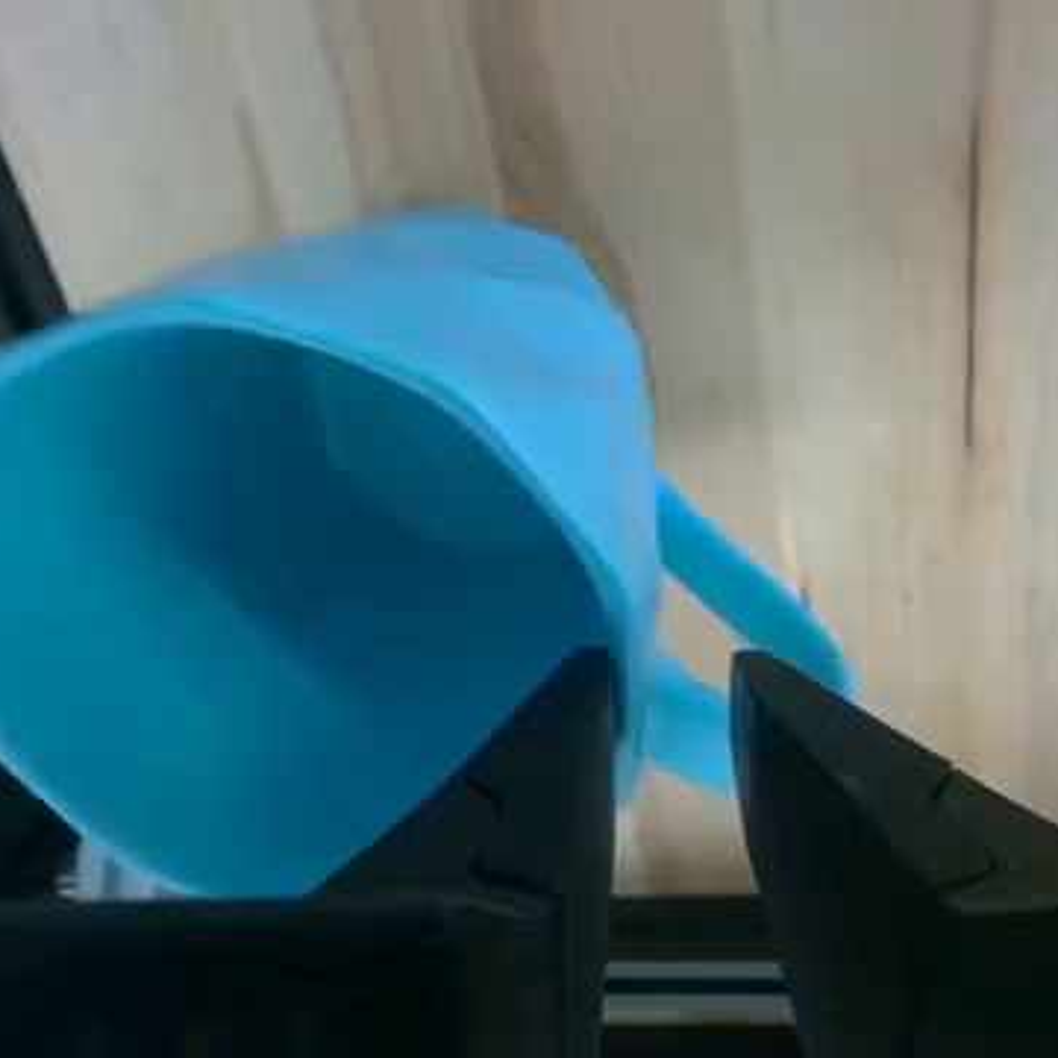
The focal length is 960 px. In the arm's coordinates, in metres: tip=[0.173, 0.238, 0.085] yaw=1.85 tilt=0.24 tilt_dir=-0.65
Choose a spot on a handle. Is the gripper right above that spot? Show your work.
Handle: pixel (736, 589)
Spot straight below the gripper: (749, 394)
Gap right in the picture ≈ 0.001 m
Gap up in the picture ≈ -0.018 m
Picture right, in the arm's axes = (cos(yaw), sin(yaw)) = (cos(1.85), sin(1.85)) = (-0.276, 0.961)
Picture up, in the arm's axes = (-sin(yaw), cos(yaw)) = (-0.961, -0.276)
Move = gap right × picture right + gap up × picture up = 0.001 × (-0.276, 0.961) + (-0.018) × (-0.961, -0.276) = (0.017, 0.006) m
Goal = tip + move = (0.173, 0.238) + (0.017, 0.006) = (0.190, 0.244) m
Distance to move = √(0.017² + 0.006²) = 0.018 m
Lined up (within 0.02 m)? 0.018 < 0.02, so yes
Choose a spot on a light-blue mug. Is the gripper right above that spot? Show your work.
Light-blue mug: pixel (301, 559)
Spot straight below the gripper: (749, 394)
Gap right in the picture ≈ -0.073 m
Gap up in the picture ≈ -0.016 m
Picture right, in the arm's axes = (cos(yaw), sin(yaw)) = (cos(1.85), sin(1.85)) = (-0.276, 0.961)
Picture up, in the arm's axes = (-sin(yaw), cos(yaw)) = (-0.961, -0.276)
Move = gap right × picture right + gap up × picture up = -0.073 × (-0.276, 0.961) + (-0.016) × (-0.961, -0.276) = (0.036, -0.066) m
Goal = tip + move = (0.173, 0.238) + (0.036, -0.066) = (0.209, 0.172) m
Distance to move = √(0.036² + (-0.066)²) = 0.075 m
Lined up (within 0.02 m)? 0.075 ≥ 0.02, so no
